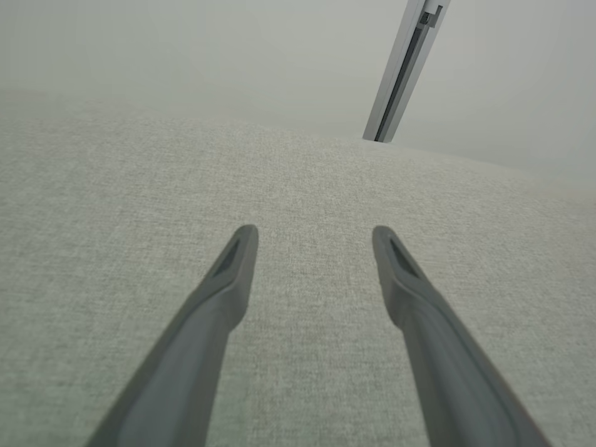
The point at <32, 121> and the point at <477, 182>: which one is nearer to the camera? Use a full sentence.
Comparing the point at <32, 121> with the point at <477, 182>, the nearer to the camera is the point at <32, 121>.
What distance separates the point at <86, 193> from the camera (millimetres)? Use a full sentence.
Looking through the camera, the point at <86, 193> is about 186 millimeters away.
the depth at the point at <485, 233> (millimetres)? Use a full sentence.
The distance between the lens and the point at <485, 233> is 215 millimeters.
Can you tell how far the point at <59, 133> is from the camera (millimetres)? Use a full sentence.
Seen from the camera, the point at <59, 133> lies at a depth of 237 millimeters.
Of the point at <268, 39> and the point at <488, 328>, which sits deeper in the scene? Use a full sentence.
Between the point at <488, 328> and the point at <268, 39>, the one that lies farther from the camera is the point at <268, 39>.
